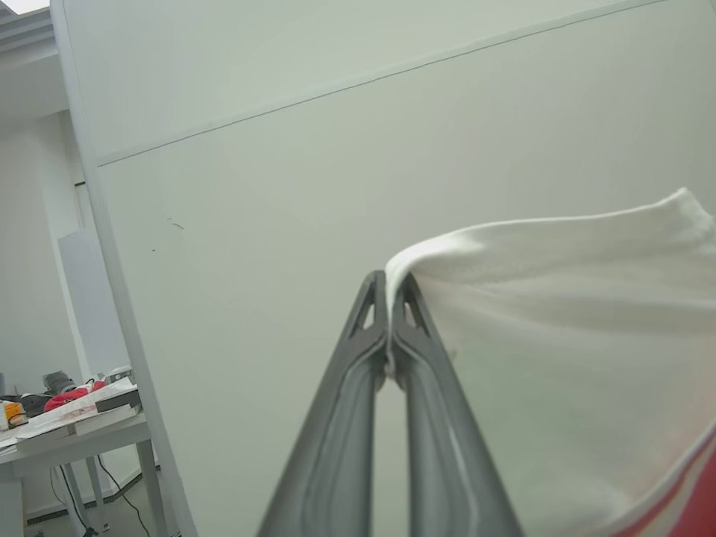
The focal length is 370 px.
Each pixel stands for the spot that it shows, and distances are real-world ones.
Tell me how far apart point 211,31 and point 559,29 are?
57.0cm

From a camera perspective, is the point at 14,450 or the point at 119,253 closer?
the point at 119,253

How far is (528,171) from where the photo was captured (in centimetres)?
56.3

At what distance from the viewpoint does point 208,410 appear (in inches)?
24.18

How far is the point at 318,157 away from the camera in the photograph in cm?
58.7

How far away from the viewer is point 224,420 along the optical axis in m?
0.613

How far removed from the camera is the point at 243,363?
2.000ft

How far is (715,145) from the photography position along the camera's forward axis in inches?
21.85

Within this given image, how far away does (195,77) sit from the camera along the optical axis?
0.594 meters

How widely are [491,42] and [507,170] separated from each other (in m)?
0.207

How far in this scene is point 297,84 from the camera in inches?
22.87

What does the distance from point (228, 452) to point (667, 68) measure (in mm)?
958

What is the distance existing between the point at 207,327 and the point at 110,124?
38.5 centimetres

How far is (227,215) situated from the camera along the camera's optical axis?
1.971 feet

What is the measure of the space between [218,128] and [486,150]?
0.436 m

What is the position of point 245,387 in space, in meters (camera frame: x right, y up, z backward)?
(-0.184, -0.194, -0.610)

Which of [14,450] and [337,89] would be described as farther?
[14,450]

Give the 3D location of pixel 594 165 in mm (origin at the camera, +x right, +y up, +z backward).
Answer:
(378, 166, -555)

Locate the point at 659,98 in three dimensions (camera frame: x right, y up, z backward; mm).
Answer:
(490, 276, -545)

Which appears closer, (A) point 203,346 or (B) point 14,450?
(A) point 203,346

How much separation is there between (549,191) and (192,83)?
1.991 feet
